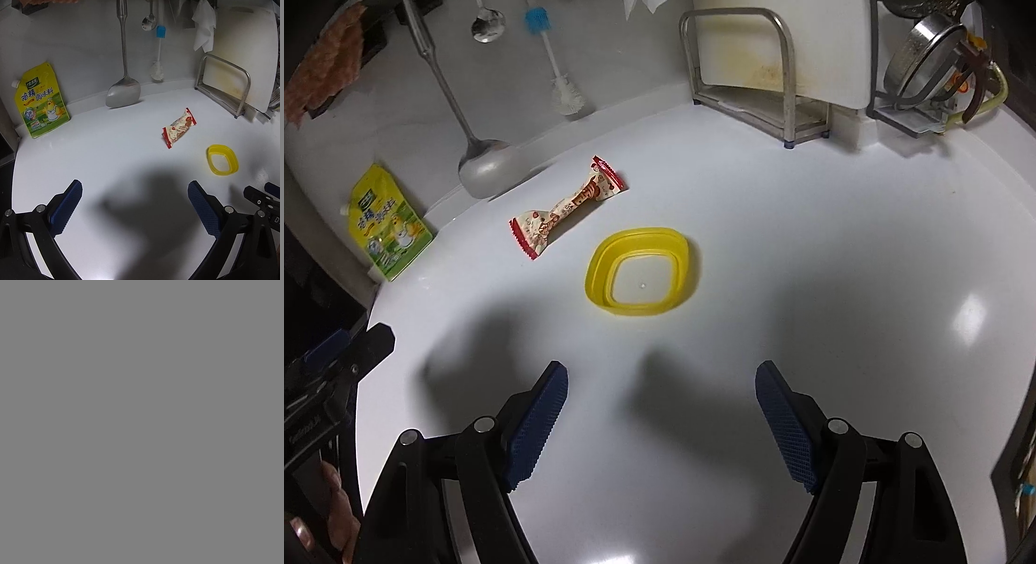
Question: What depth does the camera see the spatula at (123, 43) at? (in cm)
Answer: 22.5 centimeters.

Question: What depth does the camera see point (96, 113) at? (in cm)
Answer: 35.2 centimeters.

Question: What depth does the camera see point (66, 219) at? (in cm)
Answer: 7.0 centimeters.

